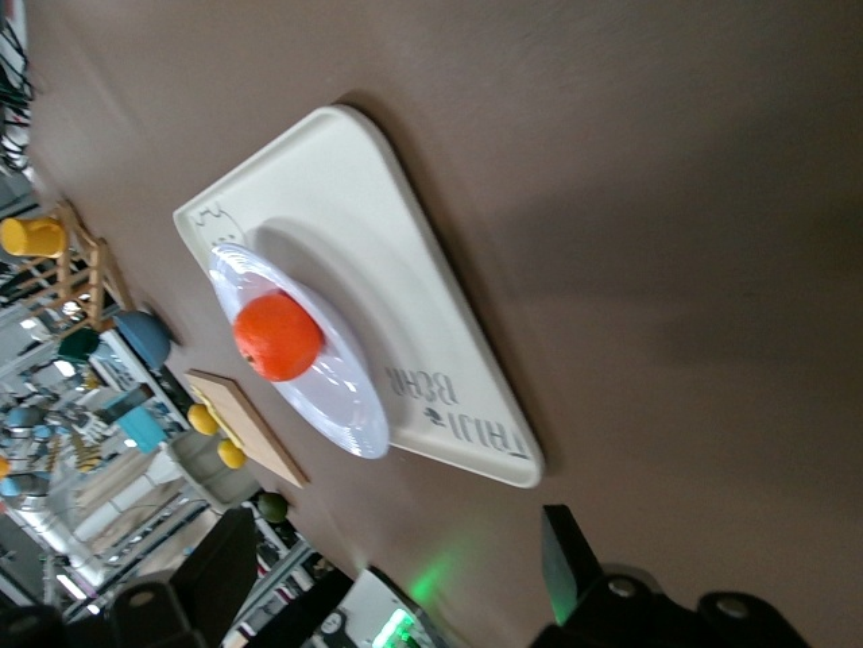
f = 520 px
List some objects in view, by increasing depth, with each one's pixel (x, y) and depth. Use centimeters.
1. white tray: [328, 203], 32.9 cm
2. orange fruit: [273, 331], 42.1 cm
3. white plate: [337, 396], 51.4 cm
4. yellow mug: [41, 236], 93.2 cm
5. wooden cutting board: [259, 443], 98.2 cm
6. blue bowl: [146, 334], 101.0 cm
7. wooden rack: [86, 270], 101.8 cm
8. yellow lemon: [200, 417], 120.3 cm
9. yellow lemon: [232, 456], 124.3 cm
10. green avocado: [273, 508], 133.9 cm

